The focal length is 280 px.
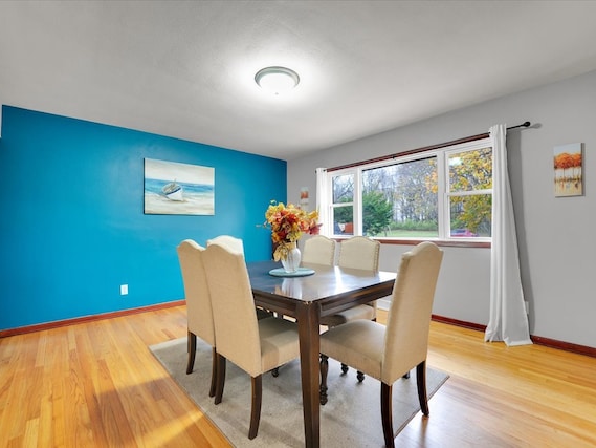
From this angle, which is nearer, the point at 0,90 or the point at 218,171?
the point at 0,90

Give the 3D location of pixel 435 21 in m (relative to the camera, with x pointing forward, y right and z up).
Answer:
(1.68, 0.82, 1.21)

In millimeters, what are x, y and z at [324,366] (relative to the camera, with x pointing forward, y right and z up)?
(1716, 160, -878)

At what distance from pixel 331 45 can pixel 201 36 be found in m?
0.85

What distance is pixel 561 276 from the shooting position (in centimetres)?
241

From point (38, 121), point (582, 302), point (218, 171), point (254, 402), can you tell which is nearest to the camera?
point (254, 402)

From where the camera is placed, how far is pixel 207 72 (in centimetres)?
218

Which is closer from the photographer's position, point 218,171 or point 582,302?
point 582,302

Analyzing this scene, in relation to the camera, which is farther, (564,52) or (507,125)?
(507,125)

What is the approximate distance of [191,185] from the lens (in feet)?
13.0

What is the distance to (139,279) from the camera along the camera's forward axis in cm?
353

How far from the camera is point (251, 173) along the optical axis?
469 centimetres

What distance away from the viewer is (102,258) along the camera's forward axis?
326 cm

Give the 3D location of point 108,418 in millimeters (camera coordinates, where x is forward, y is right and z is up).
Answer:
(1569, -1079, -1101)

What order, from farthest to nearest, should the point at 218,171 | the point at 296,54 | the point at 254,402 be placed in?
the point at 218,171
the point at 296,54
the point at 254,402

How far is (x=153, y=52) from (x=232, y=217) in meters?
2.71

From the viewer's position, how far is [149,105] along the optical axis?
2779 millimetres

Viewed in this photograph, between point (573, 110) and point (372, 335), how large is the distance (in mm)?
2576

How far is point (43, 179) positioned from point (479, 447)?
419 centimetres

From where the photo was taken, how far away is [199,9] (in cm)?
156

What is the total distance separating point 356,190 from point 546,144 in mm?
2116

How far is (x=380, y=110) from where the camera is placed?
296 centimetres

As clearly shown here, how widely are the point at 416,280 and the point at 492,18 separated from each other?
5.33 ft
